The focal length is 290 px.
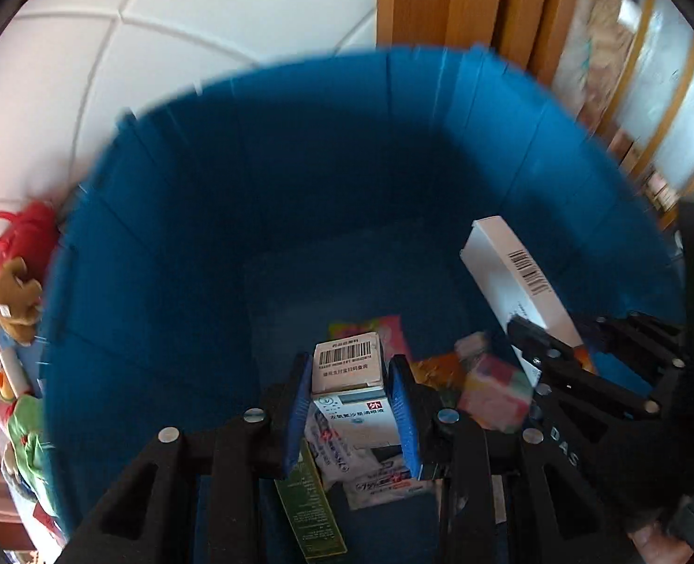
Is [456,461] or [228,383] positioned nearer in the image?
[456,461]

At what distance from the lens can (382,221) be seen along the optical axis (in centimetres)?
42.8

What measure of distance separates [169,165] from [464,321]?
417 mm

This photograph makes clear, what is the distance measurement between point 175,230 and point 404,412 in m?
0.270

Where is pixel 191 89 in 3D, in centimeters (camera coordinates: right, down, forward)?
(-15.0, -18.7, 20.1)

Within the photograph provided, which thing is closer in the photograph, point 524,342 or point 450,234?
point 524,342

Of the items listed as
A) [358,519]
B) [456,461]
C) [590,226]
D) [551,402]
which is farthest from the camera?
[358,519]

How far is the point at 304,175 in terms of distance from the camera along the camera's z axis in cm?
32.6

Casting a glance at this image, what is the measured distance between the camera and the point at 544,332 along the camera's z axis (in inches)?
4.78

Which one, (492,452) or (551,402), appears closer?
(492,452)

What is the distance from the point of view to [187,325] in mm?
237

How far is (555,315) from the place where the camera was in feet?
0.411

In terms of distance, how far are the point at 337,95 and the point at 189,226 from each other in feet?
0.688

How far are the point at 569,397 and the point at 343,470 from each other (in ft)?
0.904

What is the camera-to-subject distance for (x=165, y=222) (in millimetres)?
235

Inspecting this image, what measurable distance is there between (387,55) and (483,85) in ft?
0.331

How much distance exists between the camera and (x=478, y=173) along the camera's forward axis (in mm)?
282

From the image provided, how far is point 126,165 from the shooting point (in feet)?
0.591

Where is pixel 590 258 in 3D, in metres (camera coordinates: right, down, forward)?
(0.194, -0.020, 0.168)

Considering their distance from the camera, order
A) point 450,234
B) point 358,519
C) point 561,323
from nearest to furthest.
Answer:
point 561,323, point 358,519, point 450,234

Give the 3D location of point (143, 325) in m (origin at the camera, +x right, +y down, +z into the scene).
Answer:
(-0.152, 0.032, 0.174)

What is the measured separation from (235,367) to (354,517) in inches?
9.41

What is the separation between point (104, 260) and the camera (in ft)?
0.477
